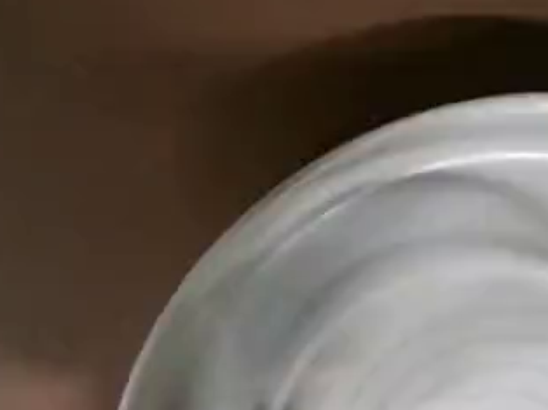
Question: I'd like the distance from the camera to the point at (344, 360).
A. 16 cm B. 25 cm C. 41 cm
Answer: A.

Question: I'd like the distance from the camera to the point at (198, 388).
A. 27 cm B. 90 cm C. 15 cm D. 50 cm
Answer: C.

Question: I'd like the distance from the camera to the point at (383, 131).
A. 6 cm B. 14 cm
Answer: B.

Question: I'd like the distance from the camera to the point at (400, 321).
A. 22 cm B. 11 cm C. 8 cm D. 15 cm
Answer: D.

